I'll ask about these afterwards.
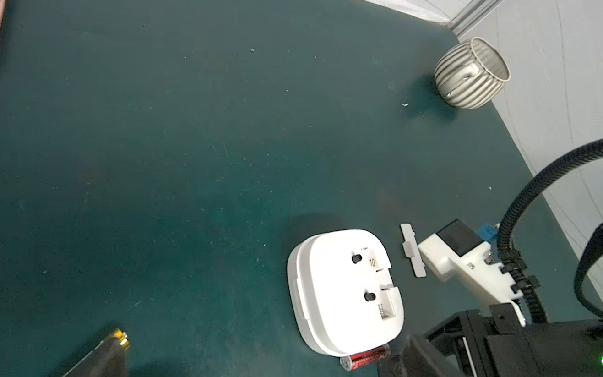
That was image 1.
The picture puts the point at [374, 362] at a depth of 0.280 m.
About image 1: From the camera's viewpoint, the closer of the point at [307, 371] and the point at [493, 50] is the point at [307, 371].
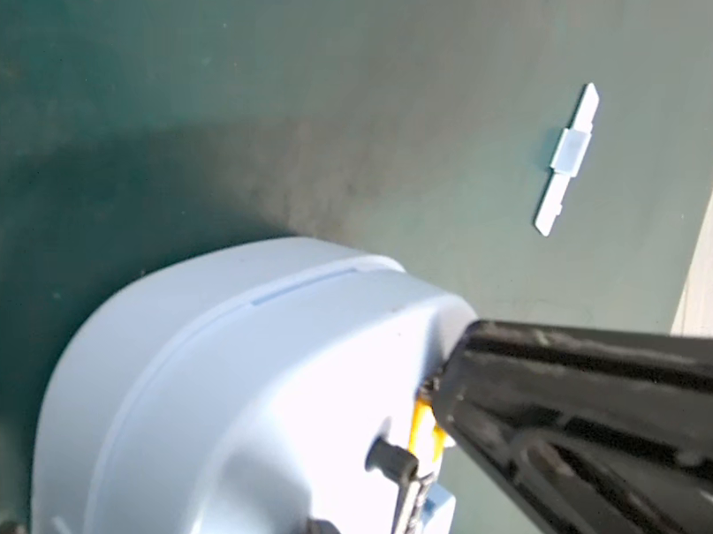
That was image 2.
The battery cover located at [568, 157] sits 0.265 m from the camera.
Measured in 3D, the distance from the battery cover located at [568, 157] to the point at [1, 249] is 0.230 m.
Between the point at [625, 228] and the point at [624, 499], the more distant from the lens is the point at [625, 228].
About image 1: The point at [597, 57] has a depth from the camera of 0.596 m.
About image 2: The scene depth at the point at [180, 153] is 0.101 m.
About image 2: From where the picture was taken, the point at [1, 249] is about 0.077 m away.
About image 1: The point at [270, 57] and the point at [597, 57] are 0.592 m apart.
